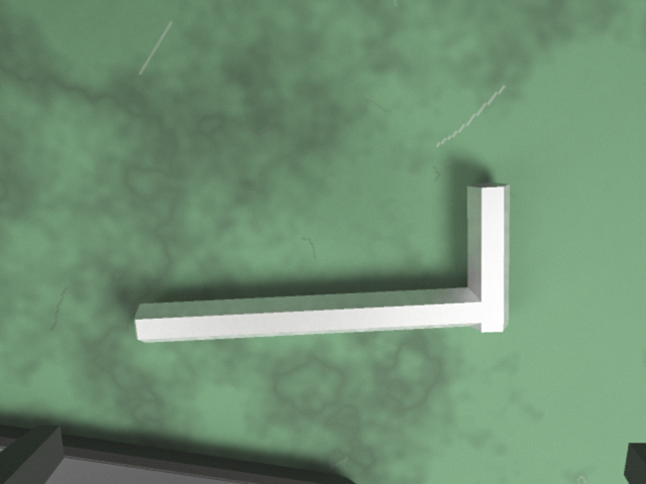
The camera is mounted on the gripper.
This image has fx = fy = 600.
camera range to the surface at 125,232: 14.6 centimetres
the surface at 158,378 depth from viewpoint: 15.4 centimetres
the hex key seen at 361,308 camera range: 14.0 centimetres
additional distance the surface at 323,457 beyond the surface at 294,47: 2.2 centimetres
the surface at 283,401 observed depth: 15.5 centimetres
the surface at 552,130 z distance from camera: 13.7 centimetres
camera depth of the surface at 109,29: 13.6 centimetres
